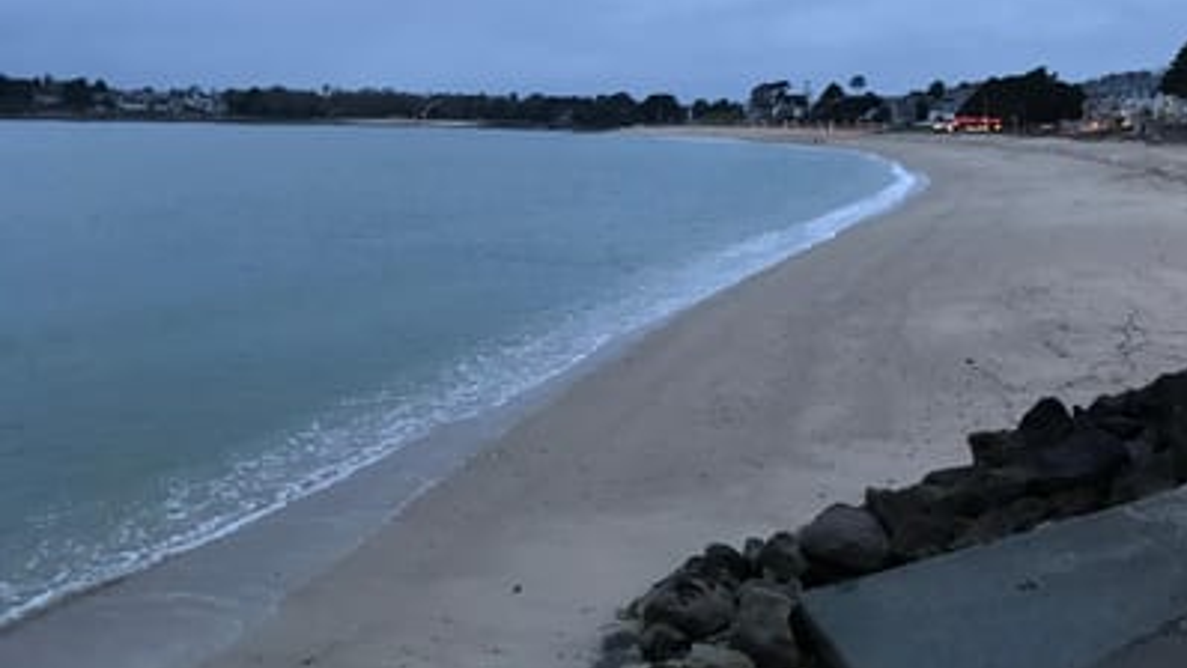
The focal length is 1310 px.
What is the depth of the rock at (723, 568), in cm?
589.1
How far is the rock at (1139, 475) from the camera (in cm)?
596.9
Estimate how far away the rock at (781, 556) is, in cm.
568.4
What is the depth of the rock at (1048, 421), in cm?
680.7
